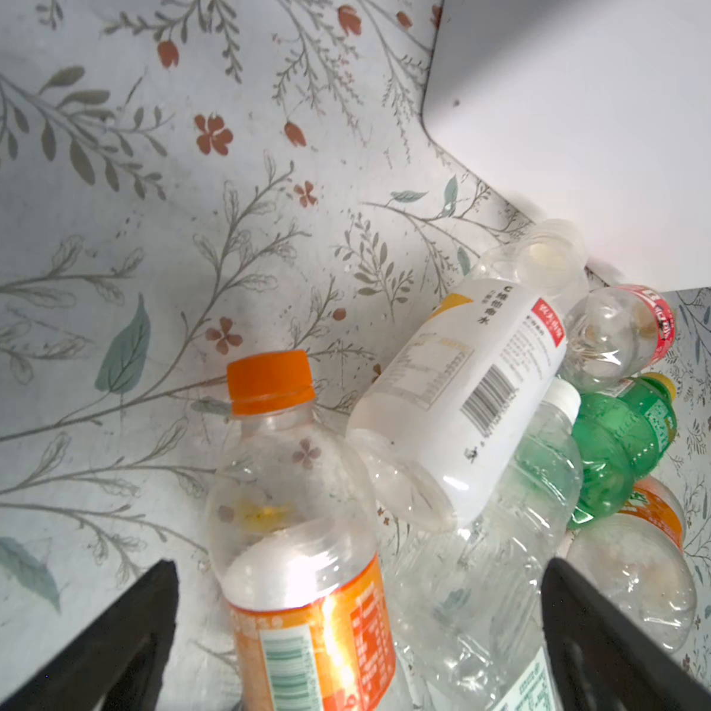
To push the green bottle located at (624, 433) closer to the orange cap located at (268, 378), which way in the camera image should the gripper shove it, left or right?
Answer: left
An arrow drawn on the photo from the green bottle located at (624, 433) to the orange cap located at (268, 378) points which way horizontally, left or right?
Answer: left
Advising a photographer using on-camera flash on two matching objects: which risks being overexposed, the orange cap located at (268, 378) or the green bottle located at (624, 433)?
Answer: the orange cap
